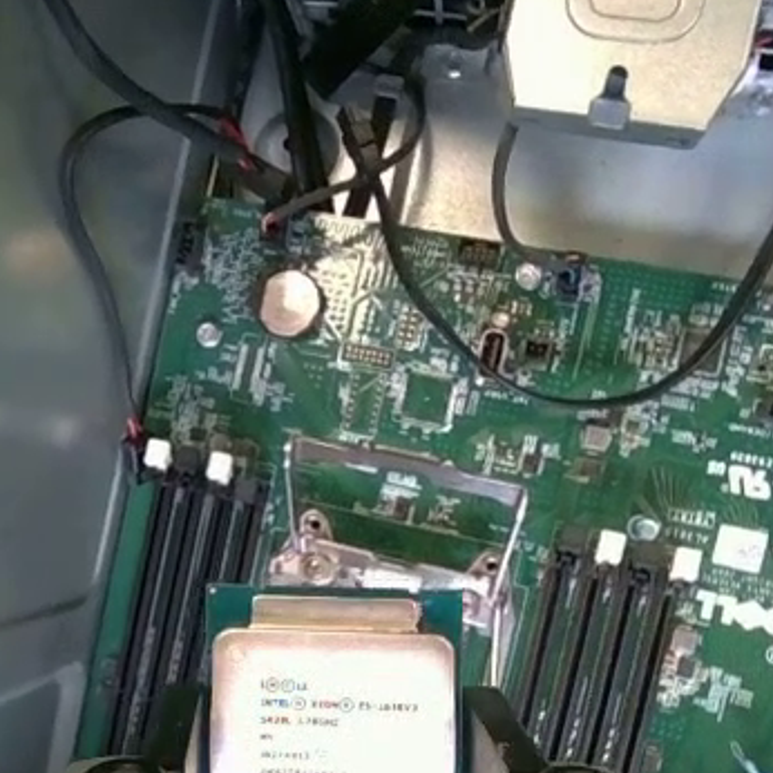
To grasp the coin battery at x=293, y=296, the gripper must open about 2.1 cm.
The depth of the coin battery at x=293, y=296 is 27.9 cm.
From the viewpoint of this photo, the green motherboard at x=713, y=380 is 25.5 cm away.
